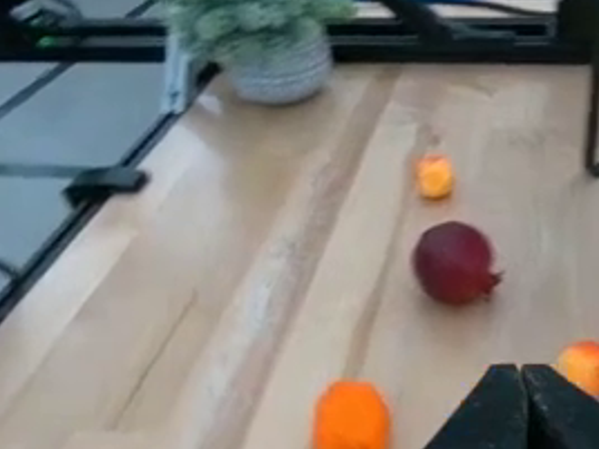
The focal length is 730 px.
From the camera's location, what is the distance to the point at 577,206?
1.591 feet

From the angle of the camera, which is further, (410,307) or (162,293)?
(162,293)

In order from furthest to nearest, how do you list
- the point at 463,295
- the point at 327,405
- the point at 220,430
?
the point at 463,295 → the point at 220,430 → the point at 327,405

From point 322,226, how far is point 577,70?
0.323 metres

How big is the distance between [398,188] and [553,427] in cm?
47.0

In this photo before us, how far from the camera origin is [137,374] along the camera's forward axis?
42.7cm

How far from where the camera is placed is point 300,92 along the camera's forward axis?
666 mm

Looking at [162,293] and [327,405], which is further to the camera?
[162,293]

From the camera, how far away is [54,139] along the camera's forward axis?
8.942 feet

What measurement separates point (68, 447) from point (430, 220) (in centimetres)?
26.3

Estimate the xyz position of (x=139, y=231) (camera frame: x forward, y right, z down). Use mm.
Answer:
(549, -110, 6)

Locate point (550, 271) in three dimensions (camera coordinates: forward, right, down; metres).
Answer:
(0.433, 0.158, 0.029)

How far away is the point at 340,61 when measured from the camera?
2.454 ft

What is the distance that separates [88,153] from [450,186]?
2.246 metres

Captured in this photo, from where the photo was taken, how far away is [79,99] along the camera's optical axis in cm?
300.0

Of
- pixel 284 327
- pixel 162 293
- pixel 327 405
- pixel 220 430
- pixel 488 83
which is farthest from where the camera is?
pixel 488 83

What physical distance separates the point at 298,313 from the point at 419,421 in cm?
11.4

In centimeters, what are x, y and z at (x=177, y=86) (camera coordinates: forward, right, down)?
(71.4, -10.7, -12.7)

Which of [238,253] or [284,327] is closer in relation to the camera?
[284,327]

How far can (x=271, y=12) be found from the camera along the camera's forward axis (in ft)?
1.970

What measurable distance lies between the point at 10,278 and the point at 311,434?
25.6 cm

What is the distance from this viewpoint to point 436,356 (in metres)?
0.393

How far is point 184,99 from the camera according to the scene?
0.713 meters
